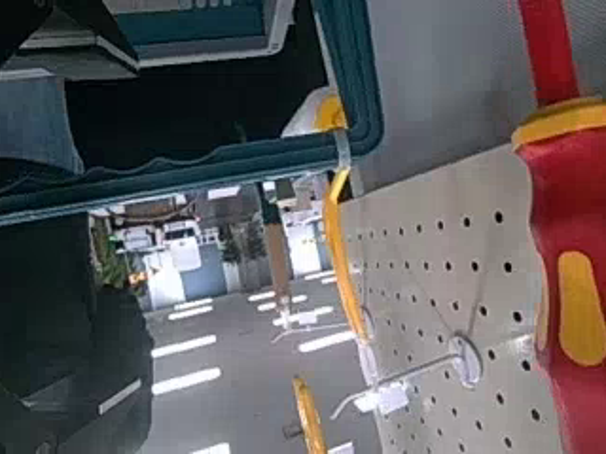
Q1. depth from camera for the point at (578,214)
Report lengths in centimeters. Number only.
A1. 9.0

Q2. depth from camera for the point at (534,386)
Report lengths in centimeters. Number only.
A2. 21.9

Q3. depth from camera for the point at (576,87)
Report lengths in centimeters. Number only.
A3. 9.4

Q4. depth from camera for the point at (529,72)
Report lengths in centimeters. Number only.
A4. 22.9

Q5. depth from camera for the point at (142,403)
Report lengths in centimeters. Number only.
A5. 108.8

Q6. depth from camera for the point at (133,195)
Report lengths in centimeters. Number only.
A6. 14.6

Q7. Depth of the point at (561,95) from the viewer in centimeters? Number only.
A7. 9.4

